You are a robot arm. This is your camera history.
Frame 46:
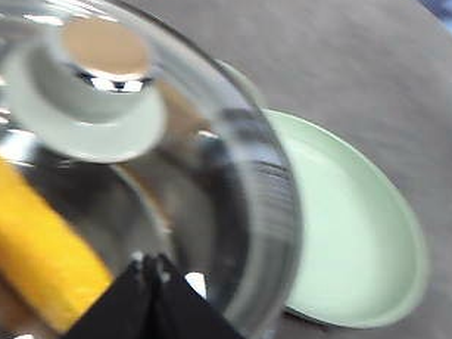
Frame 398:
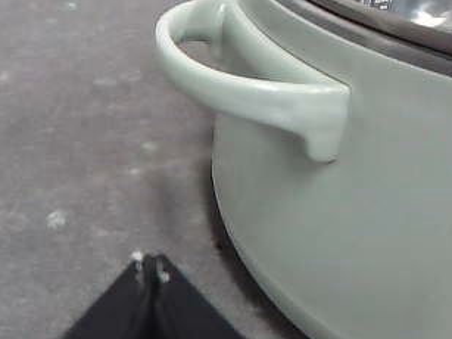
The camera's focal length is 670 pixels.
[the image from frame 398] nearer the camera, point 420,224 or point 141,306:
Point 141,306
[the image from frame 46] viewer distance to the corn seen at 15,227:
285 millimetres
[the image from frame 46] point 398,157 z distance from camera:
672 millimetres
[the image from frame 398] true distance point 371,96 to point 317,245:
60 millimetres
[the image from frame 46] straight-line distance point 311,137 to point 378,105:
146 millimetres
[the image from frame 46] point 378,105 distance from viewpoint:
722 millimetres
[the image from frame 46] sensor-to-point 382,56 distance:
800 millimetres
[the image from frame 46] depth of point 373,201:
591 millimetres
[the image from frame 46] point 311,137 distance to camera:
609 millimetres
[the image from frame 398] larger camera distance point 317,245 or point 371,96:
Point 317,245
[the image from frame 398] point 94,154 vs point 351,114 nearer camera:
Point 351,114
